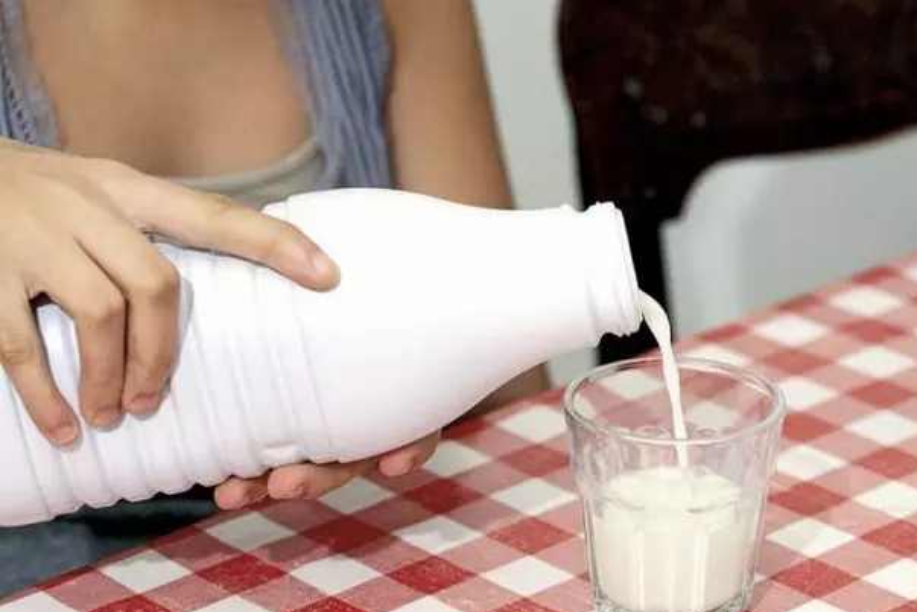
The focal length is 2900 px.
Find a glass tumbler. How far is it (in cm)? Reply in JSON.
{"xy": [674, 492], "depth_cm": 98.5}
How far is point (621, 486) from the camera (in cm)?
99.1
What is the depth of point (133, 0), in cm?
117.7
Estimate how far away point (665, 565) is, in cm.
98.4
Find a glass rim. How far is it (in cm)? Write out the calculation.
Position in the image: (680, 366)
Endpoints: (563, 401), (783, 401)
Size in pixels = 783 - 563 = 220 px
True size ≈ 7.7 cm
Depth = focal length × true size / size in pixels = 2900 × 7.7 / 220 = 101.5 cm
